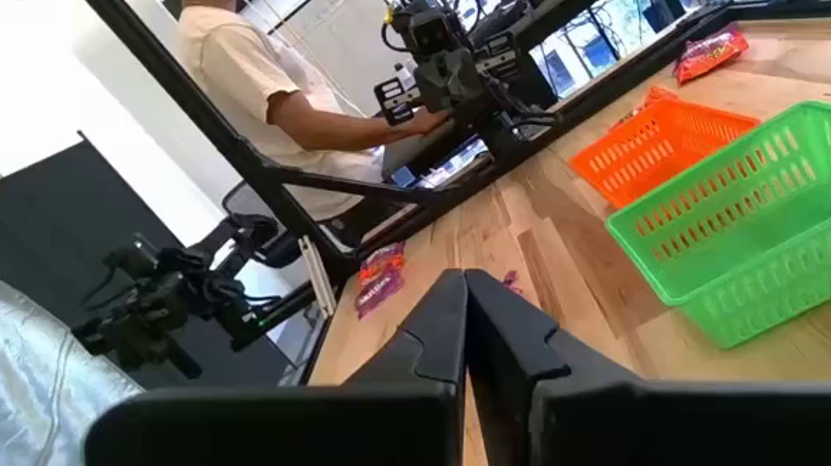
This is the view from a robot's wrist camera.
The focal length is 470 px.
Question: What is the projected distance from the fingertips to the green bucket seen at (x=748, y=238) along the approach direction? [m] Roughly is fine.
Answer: 0.20 meters along the approach axis.

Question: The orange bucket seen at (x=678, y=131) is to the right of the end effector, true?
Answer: yes

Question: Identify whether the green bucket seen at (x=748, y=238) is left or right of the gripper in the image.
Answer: Right.

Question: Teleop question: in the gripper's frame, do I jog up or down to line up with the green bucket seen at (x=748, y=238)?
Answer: Shift down.

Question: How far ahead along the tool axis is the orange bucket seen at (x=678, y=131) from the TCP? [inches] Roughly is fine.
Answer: 14 inches along the approach axis.

